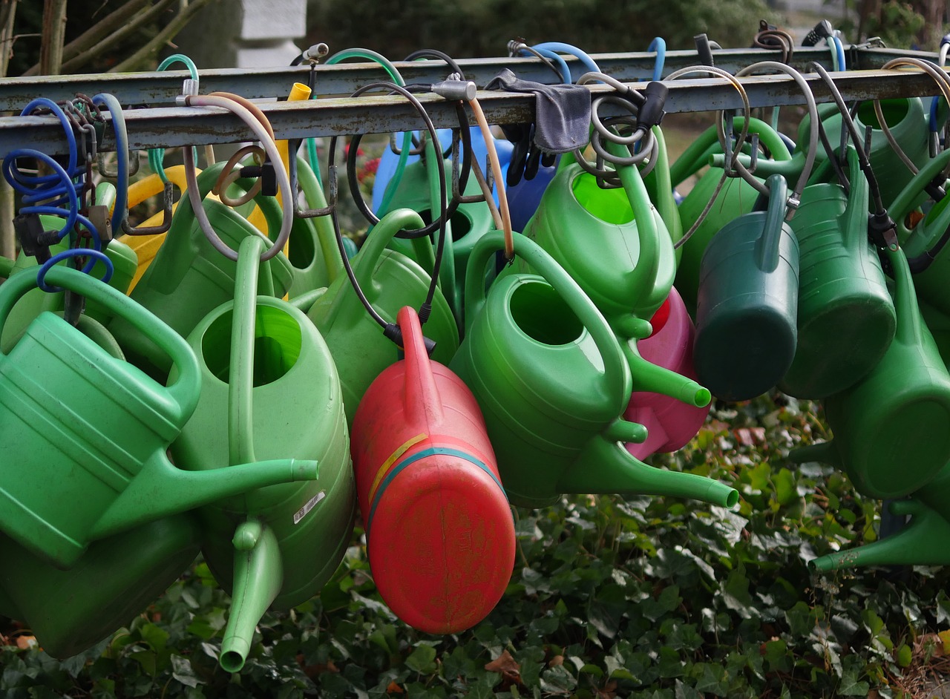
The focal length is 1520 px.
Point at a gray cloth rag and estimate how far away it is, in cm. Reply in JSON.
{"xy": [553, 111], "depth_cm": 169.5}
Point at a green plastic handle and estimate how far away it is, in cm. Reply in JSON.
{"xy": [564, 290], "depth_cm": 158.0}
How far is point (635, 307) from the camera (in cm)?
166.6
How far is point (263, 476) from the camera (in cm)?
141.9
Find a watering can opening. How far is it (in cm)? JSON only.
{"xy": [265, 345], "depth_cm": 170.9}
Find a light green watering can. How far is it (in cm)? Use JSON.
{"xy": [267, 423], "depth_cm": 150.1}
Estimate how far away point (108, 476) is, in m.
1.42
